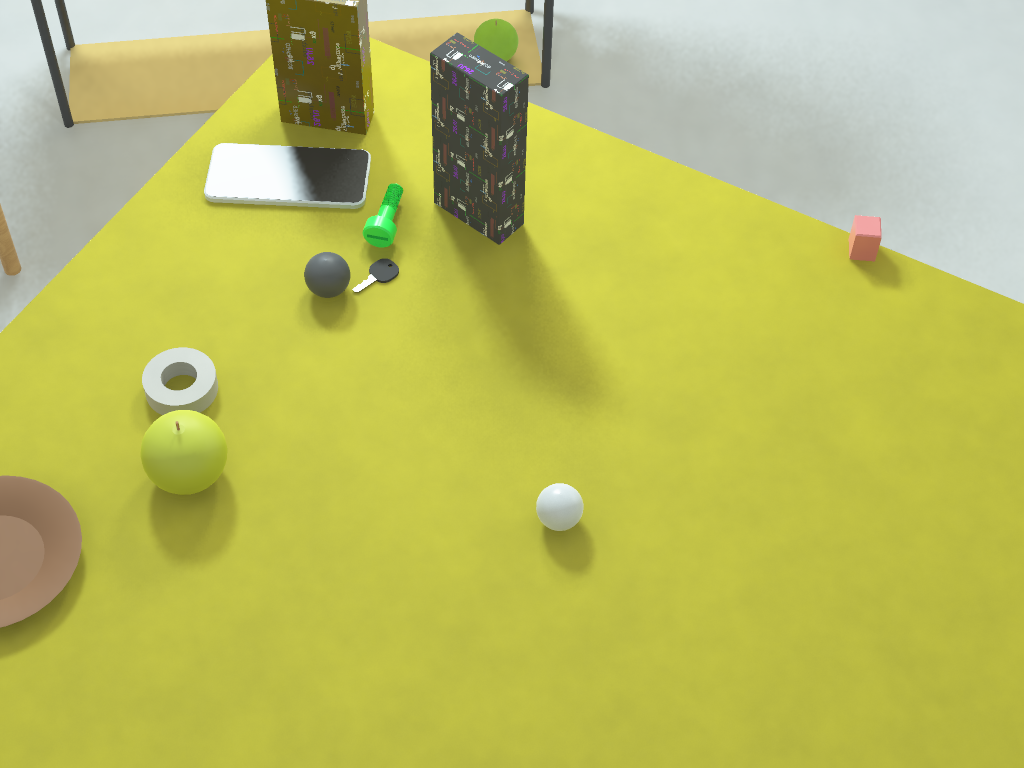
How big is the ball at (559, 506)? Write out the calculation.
Actual size ≈ 3.9 cm
Edge pixels: (559, 483), (559, 530)
Size in the image = 530 - 483 = 47 px
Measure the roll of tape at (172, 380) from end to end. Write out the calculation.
Actual size ≈ 6.5 cm
Edge pixels: (142, 383), (216, 378)
Size in the image = √((216 - 142)² + (383 - 378)²) = 74 px
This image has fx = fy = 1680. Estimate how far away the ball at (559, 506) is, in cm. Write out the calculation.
Depth = focal length × actual size / size in the image = 1680 × 3.9 / 47 = 139.4 cm
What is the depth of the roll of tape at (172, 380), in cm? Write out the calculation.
Depth = focal length × actual size / size in the image = 1680 × 6.5 / 74 = 147.6 cm
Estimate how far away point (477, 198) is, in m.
1.58
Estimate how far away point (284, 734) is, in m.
1.30
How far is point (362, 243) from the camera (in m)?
1.61
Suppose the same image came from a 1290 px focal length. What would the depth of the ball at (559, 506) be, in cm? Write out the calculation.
Depth = focal length × actual size / size in the image = 1290 × 3.9 / 47 = 107.0 cm
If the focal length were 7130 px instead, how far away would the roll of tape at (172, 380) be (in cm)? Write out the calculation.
Depth = focal length × actual size / size in the image = 7130 × 6.5 / 74 = 626.3 cm
